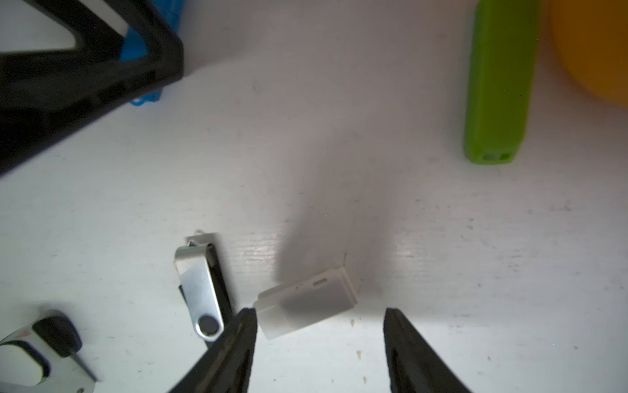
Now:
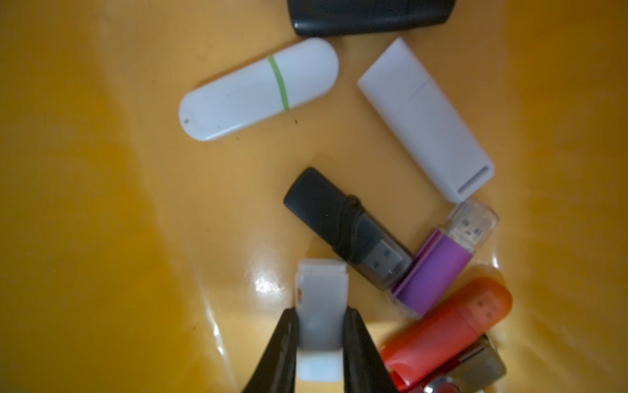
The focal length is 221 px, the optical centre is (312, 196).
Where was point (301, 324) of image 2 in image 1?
moved
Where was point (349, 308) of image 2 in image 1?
on the gripper
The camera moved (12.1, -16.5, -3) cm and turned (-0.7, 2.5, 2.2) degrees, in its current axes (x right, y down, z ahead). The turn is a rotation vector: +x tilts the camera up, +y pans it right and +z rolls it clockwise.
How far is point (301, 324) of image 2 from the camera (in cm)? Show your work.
Same point in image 1: it moved, so can't triangulate
Depth ≈ 8.7 cm
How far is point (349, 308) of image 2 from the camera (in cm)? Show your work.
Same point in image 1: it moves with the camera, so can't triangulate
Depth ≈ 9.2 cm
